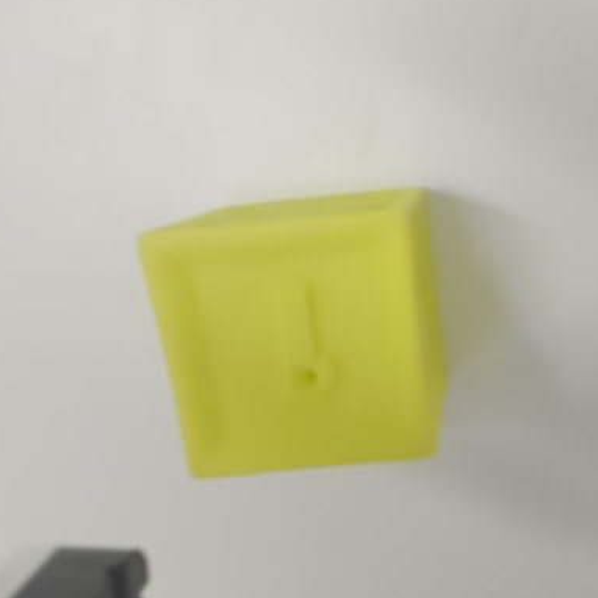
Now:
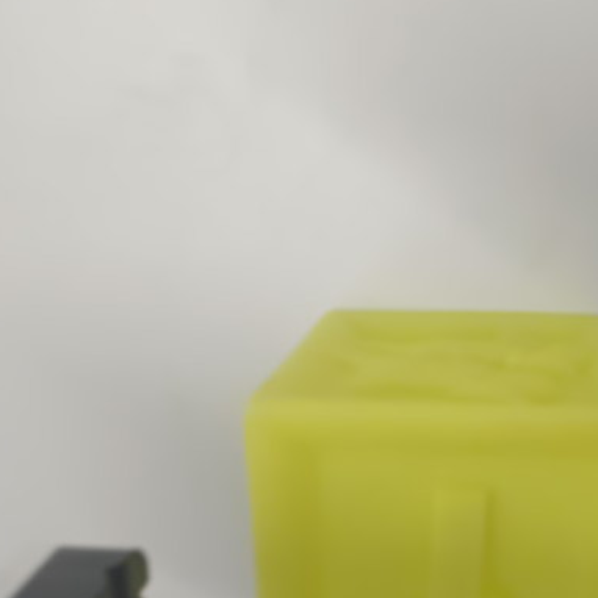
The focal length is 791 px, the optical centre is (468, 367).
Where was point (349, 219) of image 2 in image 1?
[225, 139]
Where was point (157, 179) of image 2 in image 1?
[85, 128]
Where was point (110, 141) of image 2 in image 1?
[49, 106]
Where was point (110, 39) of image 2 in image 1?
[39, 33]
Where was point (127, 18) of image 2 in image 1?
[49, 16]
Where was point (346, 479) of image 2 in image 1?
[212, 285]
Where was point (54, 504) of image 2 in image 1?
[48, 381]
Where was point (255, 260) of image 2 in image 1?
[163, 178]
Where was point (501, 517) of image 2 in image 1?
[317, 298]
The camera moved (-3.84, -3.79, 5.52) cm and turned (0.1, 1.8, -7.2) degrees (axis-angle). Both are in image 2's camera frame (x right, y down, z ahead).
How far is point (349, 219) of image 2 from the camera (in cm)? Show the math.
Same point in image 1: (225, 139)
Lens distortion: small
With the camera's turn undone = (225, 139) rotated by (-0.1, -1.8, 7.2) degrees = (229, 108)
Disparity in x = 229 - 349 = -120 px
Pixels from centre = 229 - 468 = -239 px
Depth = (focal length * move right - pixels from centre * move ahead) / disparity = (791 * (-3.84) - (-239) * 5.52) / (-120) = (-3037.44 - (-1319.28)) / (-120) = -1718.16 / (-120) = 14.3 cm
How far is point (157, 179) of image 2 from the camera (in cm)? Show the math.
Same point in image 1: (85, 128)
Lens distortion: small
With the camera's turn undone = (85, 128) rotated by (-0.1, -1.8, 7.2) degrees = (88, 78)
Disparity in y = 78 - 179 = -101 px
Pixels from centre = 78 - 367 = -289 px
Depth = (focal length * move down - pixels from centre * move ahead) / disparity = (791 * (-3.79) - (-289) * 5.52) / (-101) = (-2997.89 - (-1595.28)) / (-101) = -1402.61 / (-101) = 13.9 cm
